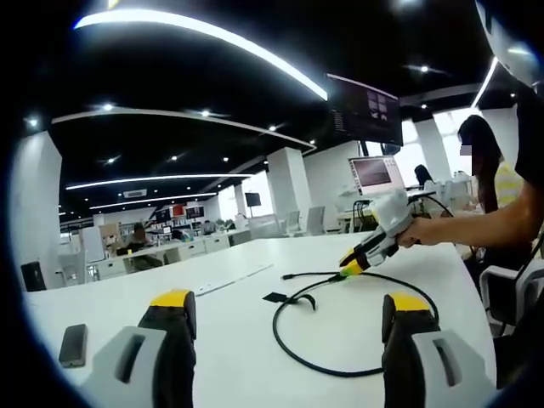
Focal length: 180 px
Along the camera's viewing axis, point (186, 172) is 4.83 m out.
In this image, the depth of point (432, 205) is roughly 1.75 m.
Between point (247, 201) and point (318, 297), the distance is 3.85 m.
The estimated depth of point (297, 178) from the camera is 4.55 m.
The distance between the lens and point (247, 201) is 4.03 m.
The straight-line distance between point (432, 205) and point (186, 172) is 5.92 m.
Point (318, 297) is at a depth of 0.32 m.
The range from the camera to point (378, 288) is 0.29 m.
